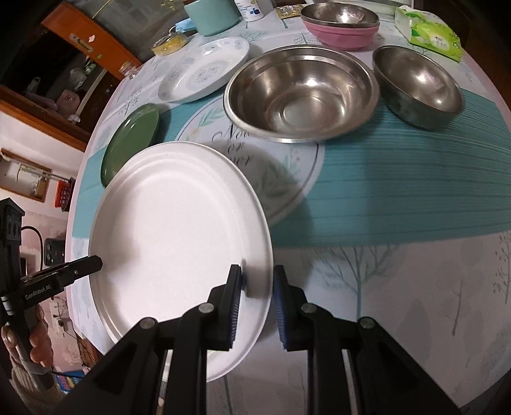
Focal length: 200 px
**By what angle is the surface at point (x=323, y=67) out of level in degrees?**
52

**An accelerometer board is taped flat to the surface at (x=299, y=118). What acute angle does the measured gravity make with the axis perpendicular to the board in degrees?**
1

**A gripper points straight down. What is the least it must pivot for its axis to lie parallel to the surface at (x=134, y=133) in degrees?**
85

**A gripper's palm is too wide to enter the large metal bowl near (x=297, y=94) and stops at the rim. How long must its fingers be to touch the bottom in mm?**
48

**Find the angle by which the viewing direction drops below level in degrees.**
66

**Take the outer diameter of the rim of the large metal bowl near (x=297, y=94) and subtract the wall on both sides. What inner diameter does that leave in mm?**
134

